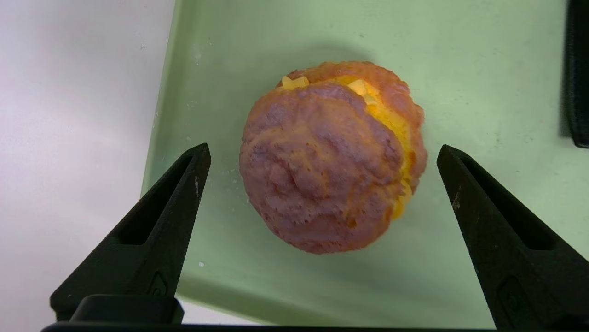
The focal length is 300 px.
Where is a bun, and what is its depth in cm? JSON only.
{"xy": [328, 157], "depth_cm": 9.2}
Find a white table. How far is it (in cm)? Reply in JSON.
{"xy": [68, 115], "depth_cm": 15.6}
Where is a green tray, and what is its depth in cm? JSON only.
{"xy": [483, 68], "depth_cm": 13.7}
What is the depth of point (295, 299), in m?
0.166
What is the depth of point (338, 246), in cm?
10.4
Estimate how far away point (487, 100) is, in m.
0.139
